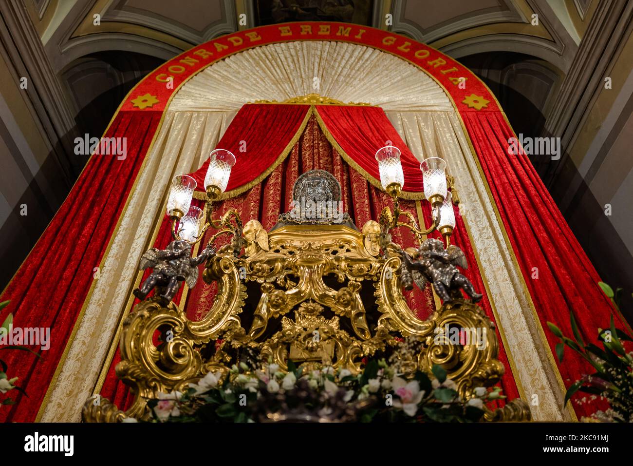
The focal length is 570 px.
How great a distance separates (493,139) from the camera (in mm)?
4285

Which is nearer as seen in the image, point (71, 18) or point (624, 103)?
point (624, 103)

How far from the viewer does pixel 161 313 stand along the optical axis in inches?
92.3

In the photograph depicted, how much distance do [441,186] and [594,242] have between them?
2175mm

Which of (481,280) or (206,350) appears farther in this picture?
(481,280)

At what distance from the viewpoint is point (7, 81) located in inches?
170

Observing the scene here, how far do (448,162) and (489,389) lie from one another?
6.49 ft

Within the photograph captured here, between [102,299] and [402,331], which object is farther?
[102,299]

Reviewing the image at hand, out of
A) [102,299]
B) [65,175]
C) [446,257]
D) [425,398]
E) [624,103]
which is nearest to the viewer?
[425,398]

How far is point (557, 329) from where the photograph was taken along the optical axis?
2.28 metres

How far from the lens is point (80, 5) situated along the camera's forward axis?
5215 mm

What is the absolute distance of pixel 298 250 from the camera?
111 inches

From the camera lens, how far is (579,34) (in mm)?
4812

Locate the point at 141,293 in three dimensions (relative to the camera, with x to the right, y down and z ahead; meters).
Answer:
(-0.70, 0.24, 2.29)

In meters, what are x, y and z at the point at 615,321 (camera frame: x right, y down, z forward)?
(1.52, 0.45, 2.92)

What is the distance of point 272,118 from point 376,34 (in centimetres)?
163

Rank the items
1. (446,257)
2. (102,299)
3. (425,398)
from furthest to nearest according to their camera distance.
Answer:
(102,299), (446,257), (425,398)

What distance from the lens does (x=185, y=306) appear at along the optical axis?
10.4 ft

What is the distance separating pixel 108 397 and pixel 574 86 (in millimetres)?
4121

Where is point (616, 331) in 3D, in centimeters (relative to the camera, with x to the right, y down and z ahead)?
(115, 38, 220)

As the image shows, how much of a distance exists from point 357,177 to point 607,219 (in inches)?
70.0

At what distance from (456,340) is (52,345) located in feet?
6.46

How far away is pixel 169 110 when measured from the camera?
4.64 meters
